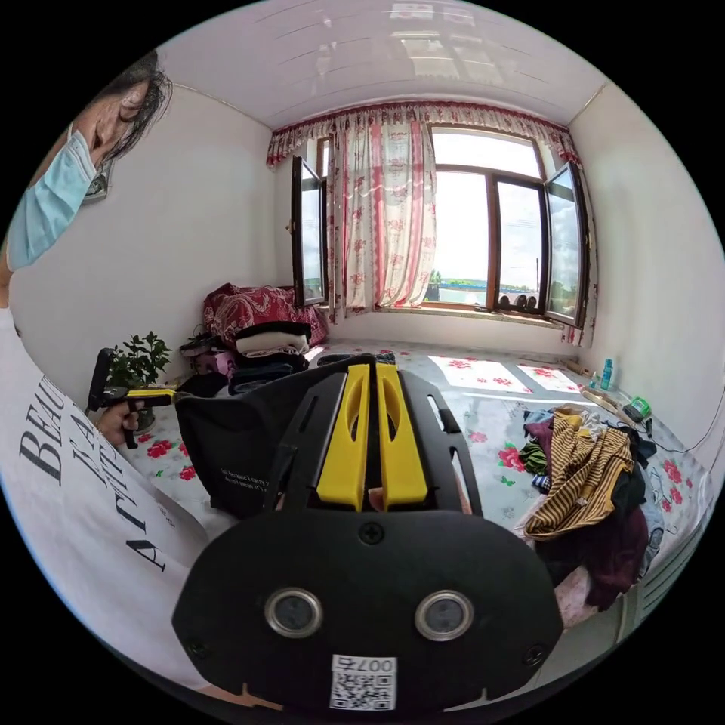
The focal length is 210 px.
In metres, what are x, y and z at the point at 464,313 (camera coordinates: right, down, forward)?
(1.076, -0.591, 2.062)

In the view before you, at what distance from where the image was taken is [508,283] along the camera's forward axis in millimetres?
2007

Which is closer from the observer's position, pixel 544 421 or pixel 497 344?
pixel 544 421

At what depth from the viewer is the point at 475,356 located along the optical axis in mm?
1998

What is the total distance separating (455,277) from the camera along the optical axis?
2.164m

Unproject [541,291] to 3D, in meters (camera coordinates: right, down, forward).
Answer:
(2.127, -0.933, 1.893)

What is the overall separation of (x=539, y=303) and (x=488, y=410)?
1915 millimetres

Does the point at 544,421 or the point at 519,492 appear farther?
the point at 544,421

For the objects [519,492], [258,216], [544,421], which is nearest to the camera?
[519,492]

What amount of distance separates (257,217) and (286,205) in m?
0.425

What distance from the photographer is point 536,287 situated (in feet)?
6.253

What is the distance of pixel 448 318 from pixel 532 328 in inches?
37.89

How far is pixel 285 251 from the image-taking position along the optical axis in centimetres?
240.6

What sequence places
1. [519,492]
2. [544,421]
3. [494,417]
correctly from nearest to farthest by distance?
[519,492] → [544,421] → [494,417]

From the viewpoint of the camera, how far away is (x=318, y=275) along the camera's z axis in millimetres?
2441

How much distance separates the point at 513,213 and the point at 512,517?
2.796m

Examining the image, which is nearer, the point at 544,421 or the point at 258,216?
the point at 544,421

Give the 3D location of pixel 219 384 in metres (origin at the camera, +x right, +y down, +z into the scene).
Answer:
(-1.056, 0.111, 1.342)

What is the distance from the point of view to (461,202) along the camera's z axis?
1757mm

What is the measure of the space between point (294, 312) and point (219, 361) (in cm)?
102.6

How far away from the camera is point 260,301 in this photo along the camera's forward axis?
1806 mm

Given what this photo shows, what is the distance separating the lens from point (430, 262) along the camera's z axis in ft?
6.896

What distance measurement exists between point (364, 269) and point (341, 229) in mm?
539
